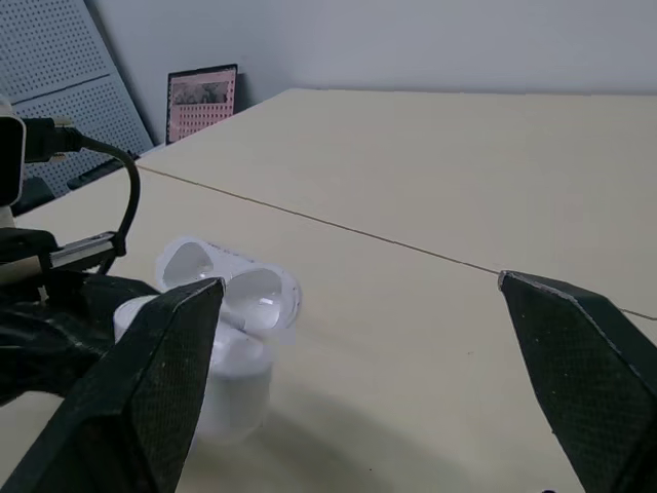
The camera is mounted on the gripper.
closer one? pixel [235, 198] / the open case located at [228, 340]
Closer: the open case located at [228, 340]
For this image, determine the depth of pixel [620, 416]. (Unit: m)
I'd estimate 0.062 m.
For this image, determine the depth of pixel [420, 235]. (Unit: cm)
Its depth is about 33.4 cm.
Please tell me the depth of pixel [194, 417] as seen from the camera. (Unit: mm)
80 mm from the camera.
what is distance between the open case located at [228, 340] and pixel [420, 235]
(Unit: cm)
I get 25.5 cm.
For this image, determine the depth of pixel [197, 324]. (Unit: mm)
Somewhere near 84 mm.
